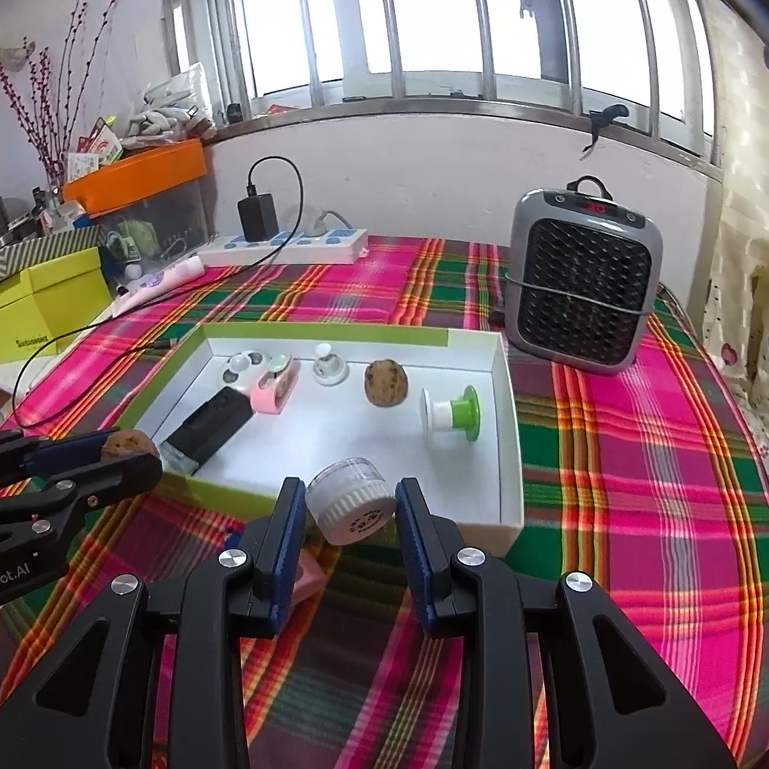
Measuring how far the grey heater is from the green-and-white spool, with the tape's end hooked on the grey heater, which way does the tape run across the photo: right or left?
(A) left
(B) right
(A)
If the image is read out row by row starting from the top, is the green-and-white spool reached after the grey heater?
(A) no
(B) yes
(B)
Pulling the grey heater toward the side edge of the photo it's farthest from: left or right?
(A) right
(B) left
(B)
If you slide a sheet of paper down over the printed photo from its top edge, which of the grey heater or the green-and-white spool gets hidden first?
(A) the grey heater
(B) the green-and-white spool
(A)
